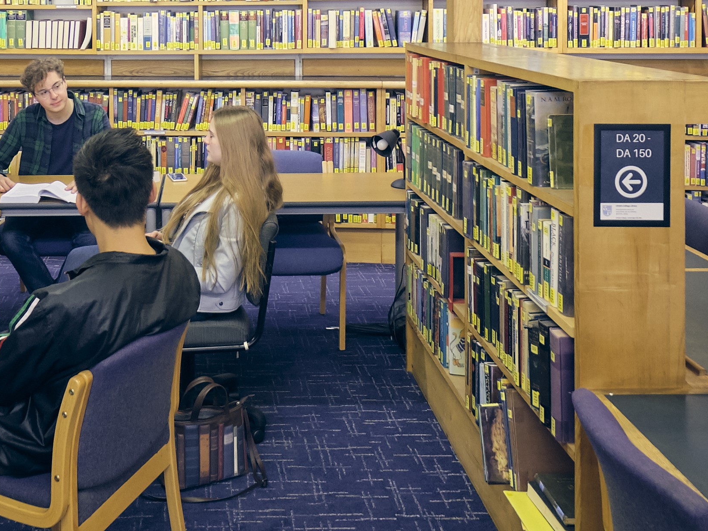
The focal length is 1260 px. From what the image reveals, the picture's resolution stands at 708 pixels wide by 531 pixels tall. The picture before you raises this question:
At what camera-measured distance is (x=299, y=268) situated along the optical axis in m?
4.35

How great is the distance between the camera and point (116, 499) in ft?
7.41

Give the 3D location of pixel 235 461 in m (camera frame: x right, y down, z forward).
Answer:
(-0.30, 0.49, 3.14)

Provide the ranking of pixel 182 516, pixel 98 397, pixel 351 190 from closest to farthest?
pixel 98 397
pixel 182 516
pixel 351 190

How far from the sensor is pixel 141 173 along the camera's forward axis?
2.48 m

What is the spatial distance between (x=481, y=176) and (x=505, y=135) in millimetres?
333

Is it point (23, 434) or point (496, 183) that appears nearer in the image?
point (23, 434)

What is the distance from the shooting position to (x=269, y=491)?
3153 millimetres

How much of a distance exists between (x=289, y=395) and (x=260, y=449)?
0.57 m

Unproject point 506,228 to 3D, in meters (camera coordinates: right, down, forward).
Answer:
(0.33, -0.08, 2.86)

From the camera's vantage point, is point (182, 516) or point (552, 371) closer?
point (552, 371)

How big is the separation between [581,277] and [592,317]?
2.6 inches

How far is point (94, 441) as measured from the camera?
6.89ft

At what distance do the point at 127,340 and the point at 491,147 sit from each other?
114 centimetres

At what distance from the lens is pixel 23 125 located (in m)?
4.99

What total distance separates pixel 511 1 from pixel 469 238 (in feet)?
12.1

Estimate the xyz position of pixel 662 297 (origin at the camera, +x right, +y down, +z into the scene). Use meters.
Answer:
(0.48, 0.05, 2.09)

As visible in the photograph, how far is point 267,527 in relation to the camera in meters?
2.92

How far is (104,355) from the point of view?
7.28ft

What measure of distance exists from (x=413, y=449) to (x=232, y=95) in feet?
11.1

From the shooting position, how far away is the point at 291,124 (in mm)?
6584

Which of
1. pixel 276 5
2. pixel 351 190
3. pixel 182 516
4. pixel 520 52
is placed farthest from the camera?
pixel 276 5

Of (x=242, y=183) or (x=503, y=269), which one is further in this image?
(x=242, y=183)
